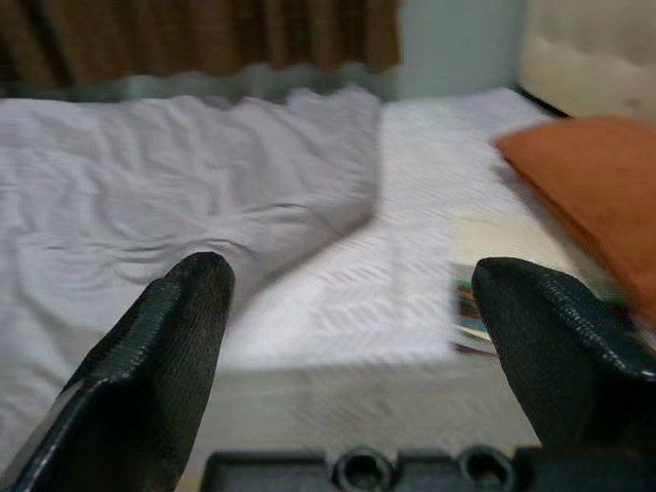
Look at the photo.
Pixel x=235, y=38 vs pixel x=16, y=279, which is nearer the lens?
Pixel x=16, y=279
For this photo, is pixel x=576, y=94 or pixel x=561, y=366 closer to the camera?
Pixel x=561, y=366
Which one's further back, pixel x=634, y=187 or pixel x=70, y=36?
Pixel x=70, y=36
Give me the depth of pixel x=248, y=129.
1005 millimetres
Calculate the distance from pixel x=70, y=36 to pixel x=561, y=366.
1344 millimetres
